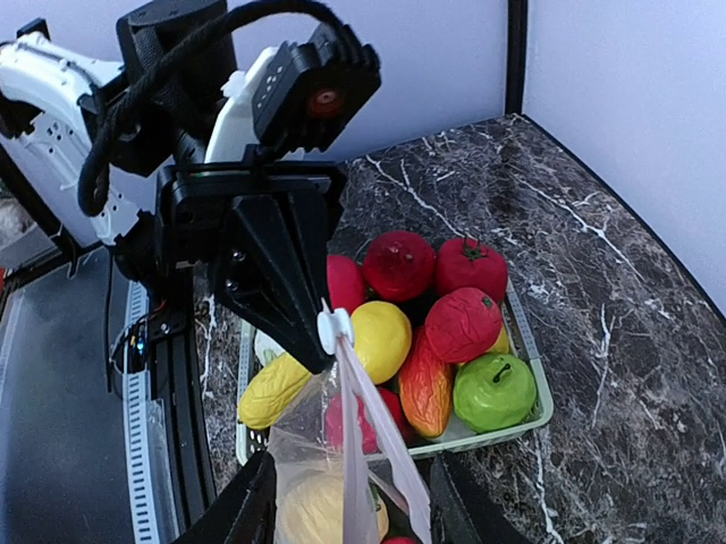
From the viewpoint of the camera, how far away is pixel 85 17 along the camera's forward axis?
1.332 ft

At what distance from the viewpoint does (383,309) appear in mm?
353

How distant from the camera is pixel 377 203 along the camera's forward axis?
0.62m

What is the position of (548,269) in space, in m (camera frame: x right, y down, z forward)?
(0.270, -0.005, 0.489)

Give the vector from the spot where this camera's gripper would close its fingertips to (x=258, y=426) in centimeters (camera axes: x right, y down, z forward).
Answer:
(-8.7, 8.9, 23.7)

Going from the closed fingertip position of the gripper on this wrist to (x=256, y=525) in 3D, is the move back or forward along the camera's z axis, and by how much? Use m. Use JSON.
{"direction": "back", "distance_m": 0.019}

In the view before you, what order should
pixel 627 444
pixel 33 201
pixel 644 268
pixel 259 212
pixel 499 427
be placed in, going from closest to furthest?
pixel 259 212 < pixel 499 427 < pixel 627 444 < pixel 644 268 < pixel 33 201

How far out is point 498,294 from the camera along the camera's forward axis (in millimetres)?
363

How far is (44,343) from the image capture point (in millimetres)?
557

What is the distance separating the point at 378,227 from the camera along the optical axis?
0.59 metres

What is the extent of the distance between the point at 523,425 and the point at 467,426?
54mm

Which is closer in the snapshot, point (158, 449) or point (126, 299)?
point (158, 449)

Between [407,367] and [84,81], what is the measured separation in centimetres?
37.7

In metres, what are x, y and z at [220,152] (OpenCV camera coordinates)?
(-0.062, -0.056, 0.169)

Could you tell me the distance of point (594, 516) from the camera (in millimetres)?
292

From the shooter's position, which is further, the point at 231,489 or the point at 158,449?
the point at 158,449

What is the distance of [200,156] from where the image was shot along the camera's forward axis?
0.20 meters

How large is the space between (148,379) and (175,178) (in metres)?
0.43

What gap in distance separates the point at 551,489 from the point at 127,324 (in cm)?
62.8

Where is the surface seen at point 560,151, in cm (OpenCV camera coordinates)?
(39.3, -23.0, 63.7)

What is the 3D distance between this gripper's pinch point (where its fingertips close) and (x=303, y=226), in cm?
10.9

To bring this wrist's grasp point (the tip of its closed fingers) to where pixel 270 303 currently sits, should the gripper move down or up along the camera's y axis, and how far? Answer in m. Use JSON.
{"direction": "up", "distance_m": 0.037}

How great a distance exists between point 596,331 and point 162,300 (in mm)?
615

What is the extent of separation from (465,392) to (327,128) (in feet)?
0.86

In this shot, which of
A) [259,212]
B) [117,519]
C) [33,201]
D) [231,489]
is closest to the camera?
[231,489]

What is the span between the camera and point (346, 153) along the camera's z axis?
0.75 m

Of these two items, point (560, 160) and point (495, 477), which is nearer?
point (495, 477)
